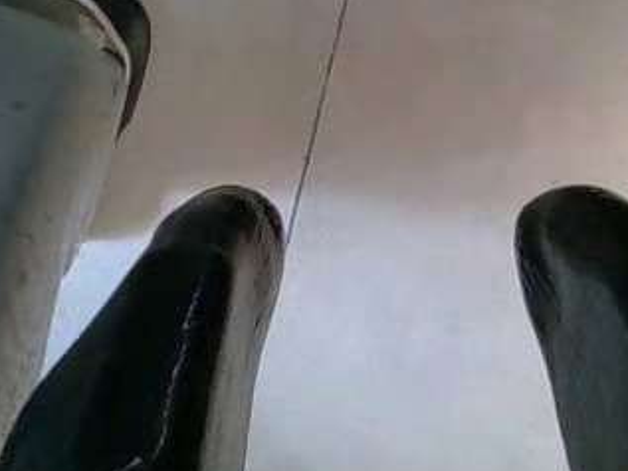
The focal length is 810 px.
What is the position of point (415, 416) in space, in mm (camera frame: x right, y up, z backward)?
(86, -153, -700)

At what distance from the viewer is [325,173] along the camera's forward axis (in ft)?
2.076

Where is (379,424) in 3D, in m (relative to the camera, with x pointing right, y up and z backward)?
(0.055, -0.159, -0.699)

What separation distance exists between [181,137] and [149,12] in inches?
3.88

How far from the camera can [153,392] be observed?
63 millimetres

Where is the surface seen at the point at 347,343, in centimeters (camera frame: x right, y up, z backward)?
(2.8, -8.8, -67.8)

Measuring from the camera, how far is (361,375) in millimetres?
686

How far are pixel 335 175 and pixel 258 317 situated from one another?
0.546 meters

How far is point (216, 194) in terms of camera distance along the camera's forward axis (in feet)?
0.308

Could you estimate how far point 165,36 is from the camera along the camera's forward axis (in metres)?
0.595

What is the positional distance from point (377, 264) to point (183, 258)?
58.7 cm

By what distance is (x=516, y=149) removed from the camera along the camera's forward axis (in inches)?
25.29

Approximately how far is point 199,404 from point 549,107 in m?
0.618

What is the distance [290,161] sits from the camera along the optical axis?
0.629 m

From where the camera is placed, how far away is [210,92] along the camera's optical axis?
0.611m

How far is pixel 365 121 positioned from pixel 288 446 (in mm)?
283

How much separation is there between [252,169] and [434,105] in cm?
15.3

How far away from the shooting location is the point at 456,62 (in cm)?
61.7
